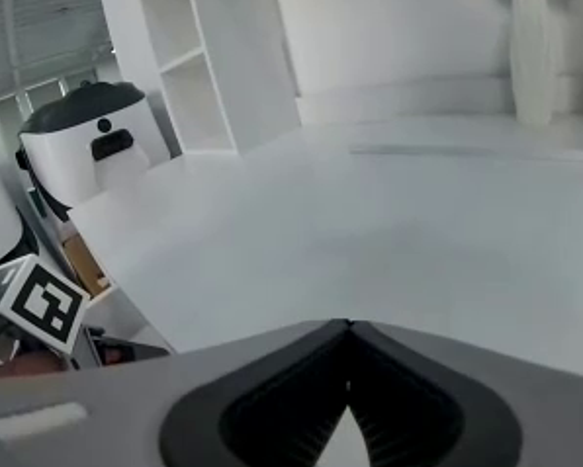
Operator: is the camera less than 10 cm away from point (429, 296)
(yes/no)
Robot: no
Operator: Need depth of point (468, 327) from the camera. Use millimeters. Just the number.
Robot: 173
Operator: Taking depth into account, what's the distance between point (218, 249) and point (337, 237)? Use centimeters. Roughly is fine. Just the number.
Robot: 14
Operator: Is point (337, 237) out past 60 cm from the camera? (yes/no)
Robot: no
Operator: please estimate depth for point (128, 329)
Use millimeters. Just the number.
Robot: 444
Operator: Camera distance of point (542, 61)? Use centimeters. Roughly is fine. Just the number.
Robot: 28
